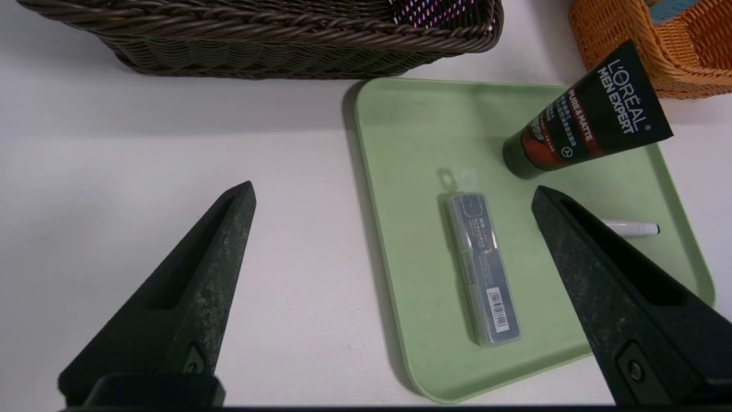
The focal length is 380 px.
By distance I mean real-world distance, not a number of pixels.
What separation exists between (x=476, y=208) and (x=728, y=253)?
37.6 centimetres

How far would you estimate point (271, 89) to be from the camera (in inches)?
11.99

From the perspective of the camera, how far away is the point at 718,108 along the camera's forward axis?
1.803 ft

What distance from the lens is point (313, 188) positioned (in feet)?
0.956

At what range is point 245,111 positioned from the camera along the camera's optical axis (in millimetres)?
291

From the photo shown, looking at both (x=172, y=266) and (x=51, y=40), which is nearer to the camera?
(x=172, y=266)

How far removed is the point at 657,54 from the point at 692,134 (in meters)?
0.219

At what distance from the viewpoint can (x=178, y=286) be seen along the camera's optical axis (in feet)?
0.259

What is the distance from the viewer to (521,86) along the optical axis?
0.393 metres

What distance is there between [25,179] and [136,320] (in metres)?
0.234

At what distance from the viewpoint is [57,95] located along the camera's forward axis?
247 millimetres

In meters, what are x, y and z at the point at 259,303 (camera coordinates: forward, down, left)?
(0.254, 0.066, 0.072)

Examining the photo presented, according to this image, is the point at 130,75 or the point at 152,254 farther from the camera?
the point at 130,75

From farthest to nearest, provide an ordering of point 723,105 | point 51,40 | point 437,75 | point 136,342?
point 723,105 > point 437,75 > point 51,40 > point 136,342

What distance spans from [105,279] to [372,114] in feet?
0.759

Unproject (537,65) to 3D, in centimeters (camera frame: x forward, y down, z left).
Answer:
(43.2, -16.3, -20.0)

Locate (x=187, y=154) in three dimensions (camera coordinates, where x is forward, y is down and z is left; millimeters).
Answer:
(266, -37, 128)

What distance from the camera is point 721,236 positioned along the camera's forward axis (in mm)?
458

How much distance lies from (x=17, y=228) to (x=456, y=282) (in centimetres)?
30.0

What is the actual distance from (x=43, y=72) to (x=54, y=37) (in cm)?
2.9

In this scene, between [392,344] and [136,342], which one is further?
[392,344]

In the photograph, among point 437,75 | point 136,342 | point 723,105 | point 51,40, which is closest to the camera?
point 136,342

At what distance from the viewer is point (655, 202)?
42.9 centimetres
